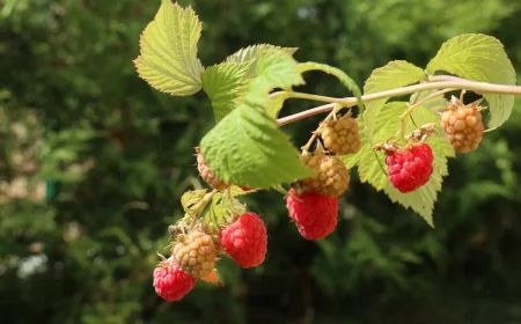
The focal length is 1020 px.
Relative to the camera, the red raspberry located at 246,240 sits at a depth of thirty-eight centimetres.
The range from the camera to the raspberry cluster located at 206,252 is thirty-eight centimetres.
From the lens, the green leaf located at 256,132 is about thirty-five centimetres away.
